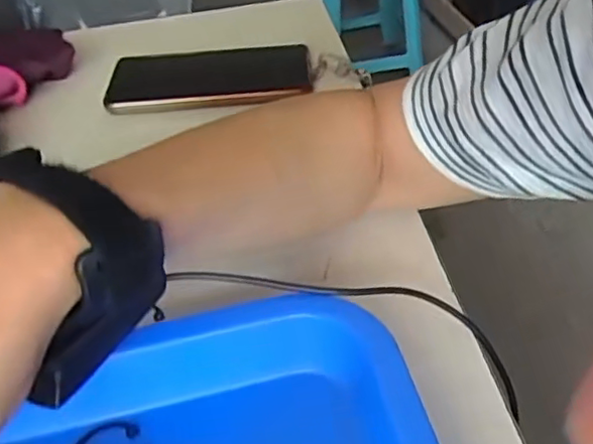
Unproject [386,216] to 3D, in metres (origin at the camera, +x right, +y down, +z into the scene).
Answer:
(0.053, -0.003, 0.367)

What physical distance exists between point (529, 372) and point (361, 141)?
87.9cm

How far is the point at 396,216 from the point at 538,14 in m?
0.14

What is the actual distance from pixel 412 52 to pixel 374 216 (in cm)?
159.0

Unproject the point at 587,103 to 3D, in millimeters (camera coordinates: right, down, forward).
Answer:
(115, -47, 244)

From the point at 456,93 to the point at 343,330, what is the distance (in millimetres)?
121

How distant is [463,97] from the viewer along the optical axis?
0.926 feet

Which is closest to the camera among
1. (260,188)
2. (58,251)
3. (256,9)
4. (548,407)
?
(58,251)

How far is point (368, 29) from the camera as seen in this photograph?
2.23 meters

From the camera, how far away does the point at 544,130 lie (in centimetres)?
26.1

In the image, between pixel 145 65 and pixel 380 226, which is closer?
pixel 380 226

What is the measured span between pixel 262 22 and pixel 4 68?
0.27m

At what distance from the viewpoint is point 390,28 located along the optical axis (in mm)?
2240

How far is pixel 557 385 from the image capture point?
1070mm

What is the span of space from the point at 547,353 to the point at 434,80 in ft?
2.96

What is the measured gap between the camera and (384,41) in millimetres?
2322

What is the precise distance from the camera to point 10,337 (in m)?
0.20

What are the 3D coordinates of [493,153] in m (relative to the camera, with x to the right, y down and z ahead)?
(0.091, -0.032, 0.286)

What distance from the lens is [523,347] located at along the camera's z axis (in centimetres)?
106.8

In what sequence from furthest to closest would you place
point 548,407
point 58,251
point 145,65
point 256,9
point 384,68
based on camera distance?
point 384,68, point 548,407, point 256,9, point 145,65, point 58,251

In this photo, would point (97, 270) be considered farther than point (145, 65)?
No

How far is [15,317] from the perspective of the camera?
201 mm
